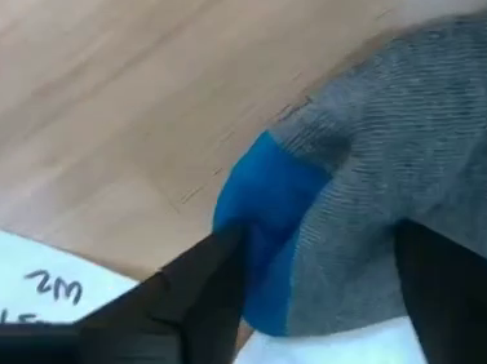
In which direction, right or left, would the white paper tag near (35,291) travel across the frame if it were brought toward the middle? right
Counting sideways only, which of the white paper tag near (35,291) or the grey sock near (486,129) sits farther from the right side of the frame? the white paper tag
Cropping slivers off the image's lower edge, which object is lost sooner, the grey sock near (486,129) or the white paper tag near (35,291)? the white paper tag
